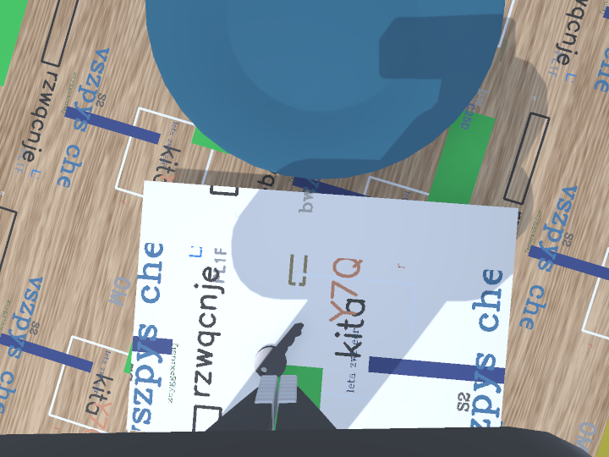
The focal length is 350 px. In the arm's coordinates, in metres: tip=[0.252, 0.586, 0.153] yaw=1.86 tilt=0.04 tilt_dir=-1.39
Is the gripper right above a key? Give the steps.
Key: at (276, 354)
Where the gripper would land: (289, 341)
Offset right in the image ≈ -0.007 m
Offset up in the image ≈ -0.006 m
Image right, in the arm's axes = (cos(yaw), sin(yaw)) = (cos(1.86), sin(1.86)) = (-0.285, 0.958)
Image up, in the arm's axes = (-sin(yaw), cos(yaw)) = (-0.958, -0.285)
Move = offset right × image right + offset up × image up = -0.007 × (-0.285, 0.958) + (-0.006) × (-0.958, -0.285) = (0.008, -0.005) m
Target = tip + move = (0.252, 0.586) + (0.008, -0.005) = (0.260, 0.581) m
Distance to move = √(0.008² + (-0.005)²) = 0.009 m
Lined up (within 0.02 m)? 0.009 < 0.02, so yes
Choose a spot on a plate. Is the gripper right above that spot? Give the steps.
Plate: at (323, 75)
Where the gripper would land: (289, 341)
Offset right in the image ≈ 0.021 m
Offset up in the image ≈ 0.160 m
Image right, in the arm's axes = (cos(yaw), sin(yaw)) = (cos(1.86), sin(1.86)) = (-0.285, 0.958)
Image up, in the arm's axes = (-sin(yaw), cos(yaw)) = (-0.958, -0.285)
Move = offset right × image right + offset up × image up = 0.021 × (-0.285, 0.958) + 0.160 × (-0.958, -0.285) = (-0.159, -0.025) m
Target = tip + move = (0.252, 0.586) + (-0.159, -0.025) = (0.093, 0.561) m
Distance to move = √((-0.159)² + (-0.025)²) = 0.161 m
Lined up (within 0.02 m)? 0.161 ≥ 0.02, so no
